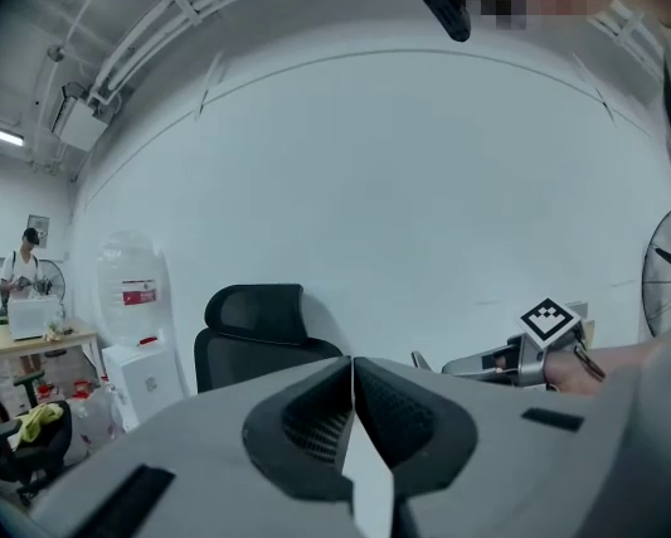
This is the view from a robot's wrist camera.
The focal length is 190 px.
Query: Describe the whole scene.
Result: A fisheye camera looks over a grey gripper toward a large pale wall, with a black chair in front of it. On the left are a large clear water bottle on a white unit, a table and a person in a dark cap. On the right, an arm reaches in beside a device carrying a black-and-white square marker.
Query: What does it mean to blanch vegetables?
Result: Boil briefly, then cool in ice water.
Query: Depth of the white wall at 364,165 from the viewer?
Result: around 56.7 cm
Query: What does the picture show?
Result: A wide-angle view past a gripper's dark jaws shows a black office chair, a white wall and a hand-held device with a black-and-white marker.
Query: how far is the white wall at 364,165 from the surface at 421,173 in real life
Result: around 18.5 cm
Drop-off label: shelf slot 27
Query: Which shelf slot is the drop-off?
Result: The drop-off is shelf slot 27.
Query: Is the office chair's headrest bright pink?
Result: No, the headrest is black.
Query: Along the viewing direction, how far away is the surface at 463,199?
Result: around 49.0 cm
